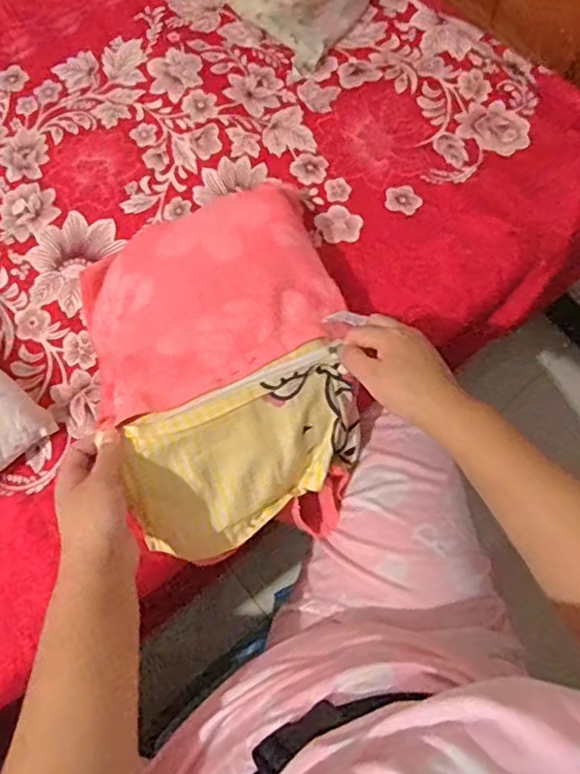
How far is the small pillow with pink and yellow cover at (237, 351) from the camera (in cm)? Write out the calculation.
Edge pixels: (227, 195), (316, 535)
Physical size ≈ 35.0 cm
Size in pixels = √((316 - 227)² + (535 - 195)²) = 351 px
Focal length ≈ 610 px
Depth = focal length × physical size / size in pixels = 610 × 35.0 / 351 = 60.8 cm
